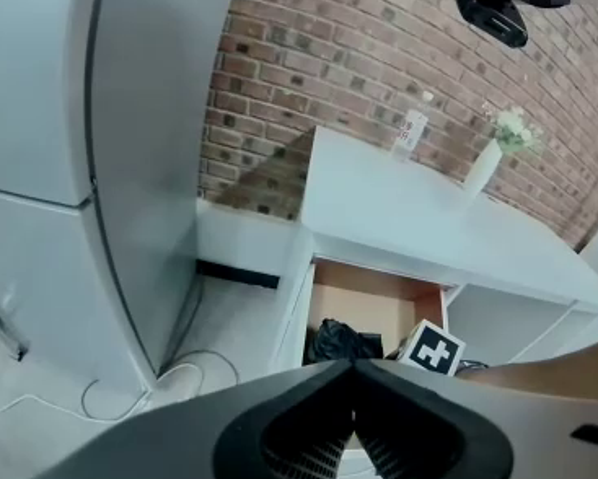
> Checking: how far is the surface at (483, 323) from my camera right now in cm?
~54.4 cm
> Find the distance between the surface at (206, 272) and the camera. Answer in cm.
~111.0 cm
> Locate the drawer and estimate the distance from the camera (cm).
(372, 298), 51.7 cm
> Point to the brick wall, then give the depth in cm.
(362, 23), 56.3 cm
